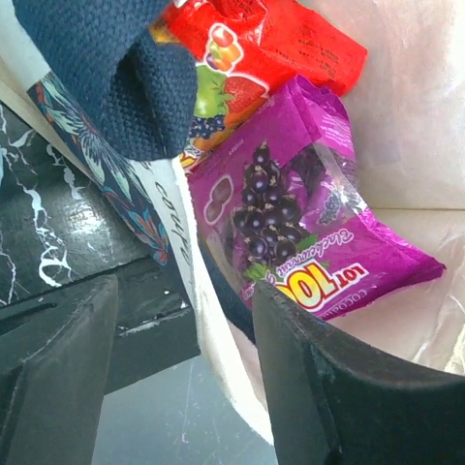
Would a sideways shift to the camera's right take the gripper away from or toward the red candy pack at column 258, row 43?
toward
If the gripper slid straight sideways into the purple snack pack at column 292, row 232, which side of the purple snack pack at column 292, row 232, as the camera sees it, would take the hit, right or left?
left
